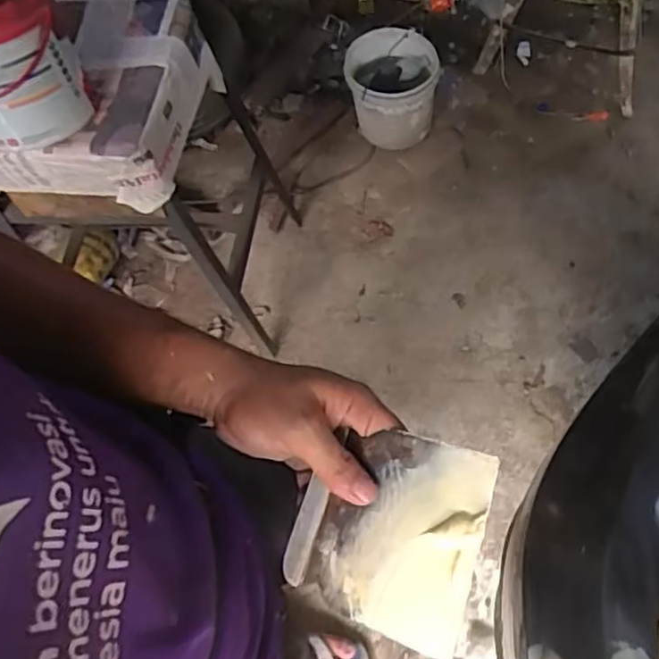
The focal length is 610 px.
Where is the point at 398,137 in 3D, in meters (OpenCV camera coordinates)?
(0.230, -0.625, 1.918)

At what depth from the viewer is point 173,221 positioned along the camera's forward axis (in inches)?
46.13

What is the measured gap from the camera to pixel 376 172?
6.049 feet

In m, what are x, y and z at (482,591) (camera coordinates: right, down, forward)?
(0.333, 0.545, 1.313)

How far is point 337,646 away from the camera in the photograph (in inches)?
51.62

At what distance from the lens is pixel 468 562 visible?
37.9cm

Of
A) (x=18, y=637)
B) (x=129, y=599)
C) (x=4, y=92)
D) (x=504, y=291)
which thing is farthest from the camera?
(x=504, y=291)

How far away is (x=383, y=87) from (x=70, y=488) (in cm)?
156.2

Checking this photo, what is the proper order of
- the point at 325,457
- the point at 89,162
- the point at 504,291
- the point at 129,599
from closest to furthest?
the point at 129,599 → the point at 325,457 → the point at 89,162 → the point at 504,291

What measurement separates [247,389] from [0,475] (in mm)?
152

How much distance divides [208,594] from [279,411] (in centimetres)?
10.5

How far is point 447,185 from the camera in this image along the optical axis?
70.75 inches

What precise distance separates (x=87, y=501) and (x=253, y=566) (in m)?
0.193

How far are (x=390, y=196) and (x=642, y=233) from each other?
2.537 feet

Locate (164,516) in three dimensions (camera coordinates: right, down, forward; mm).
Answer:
(-88, 103, 388)

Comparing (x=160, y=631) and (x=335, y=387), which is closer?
(x=160, y=631)

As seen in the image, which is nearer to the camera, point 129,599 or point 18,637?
point 18,637

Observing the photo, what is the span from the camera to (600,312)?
1539 mm

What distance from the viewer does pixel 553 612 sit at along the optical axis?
0.569 meters

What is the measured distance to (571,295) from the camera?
1.577 m

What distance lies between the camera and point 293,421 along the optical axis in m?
0.400

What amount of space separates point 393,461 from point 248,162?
1729 mm
